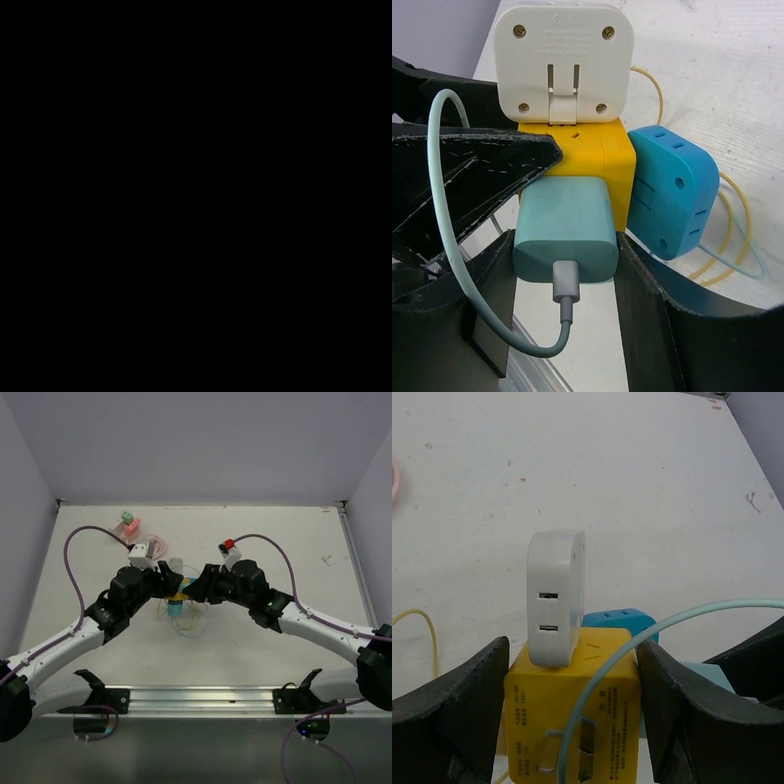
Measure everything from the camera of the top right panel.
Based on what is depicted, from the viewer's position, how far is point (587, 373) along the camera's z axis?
34.1 cm

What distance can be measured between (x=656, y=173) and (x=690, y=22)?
24.3 cm

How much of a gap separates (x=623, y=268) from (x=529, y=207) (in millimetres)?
48

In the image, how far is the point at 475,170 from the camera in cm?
13.5

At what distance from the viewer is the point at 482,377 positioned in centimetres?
8.3

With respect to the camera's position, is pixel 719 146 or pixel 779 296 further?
pixel 719 146

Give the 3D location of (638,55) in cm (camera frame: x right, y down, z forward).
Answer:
(5.6, -15.7, 36.3)

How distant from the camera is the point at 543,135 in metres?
0.14

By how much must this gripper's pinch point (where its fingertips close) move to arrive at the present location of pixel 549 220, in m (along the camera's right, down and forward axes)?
(-0.006, -0.010, -0.018)

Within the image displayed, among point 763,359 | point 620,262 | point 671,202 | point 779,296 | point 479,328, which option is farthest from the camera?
point 779,296

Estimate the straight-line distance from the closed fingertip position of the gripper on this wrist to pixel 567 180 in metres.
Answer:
0.03

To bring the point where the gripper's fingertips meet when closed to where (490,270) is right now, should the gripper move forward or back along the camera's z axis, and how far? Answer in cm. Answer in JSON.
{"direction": "back", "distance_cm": 5.4}

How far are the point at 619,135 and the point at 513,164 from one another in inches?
2.23

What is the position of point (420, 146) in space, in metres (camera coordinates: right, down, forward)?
(-0.065, -0.019, 0.121)

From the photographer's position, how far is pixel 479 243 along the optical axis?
50.7 cm

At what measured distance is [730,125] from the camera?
288 millimetres

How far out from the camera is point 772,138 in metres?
0.27

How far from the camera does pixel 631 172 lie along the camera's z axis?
0.511 ft

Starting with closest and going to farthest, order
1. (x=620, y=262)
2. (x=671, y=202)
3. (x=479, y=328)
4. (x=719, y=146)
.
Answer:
(x=479, y=328) < (x=620, y=262) < (x=671, y=202) < (x=719, y=146)

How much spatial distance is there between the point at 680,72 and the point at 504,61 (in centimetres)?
23.2

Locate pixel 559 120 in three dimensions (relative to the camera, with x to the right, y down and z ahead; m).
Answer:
(-0.015, -0.039, 0.165)

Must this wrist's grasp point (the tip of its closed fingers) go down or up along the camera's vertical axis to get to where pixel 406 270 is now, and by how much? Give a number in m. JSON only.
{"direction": "down", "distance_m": 0.075}

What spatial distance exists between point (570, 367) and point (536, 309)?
0.271 ft

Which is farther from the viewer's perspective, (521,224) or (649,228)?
(649,228)

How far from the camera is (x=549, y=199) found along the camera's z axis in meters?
0.14

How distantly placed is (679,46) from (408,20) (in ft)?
1.51

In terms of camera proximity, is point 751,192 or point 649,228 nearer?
point 649,228
